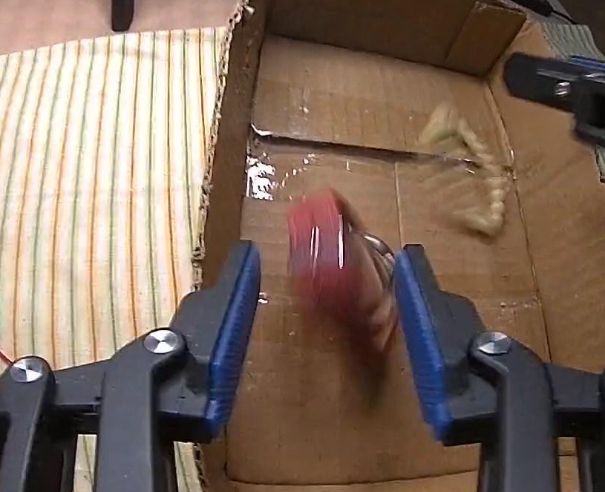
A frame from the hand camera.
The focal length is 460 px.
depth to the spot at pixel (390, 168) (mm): 232
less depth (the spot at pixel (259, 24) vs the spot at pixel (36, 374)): spot at pixel (36, 374)
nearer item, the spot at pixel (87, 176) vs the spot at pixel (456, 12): spot at pixel (87, 176)
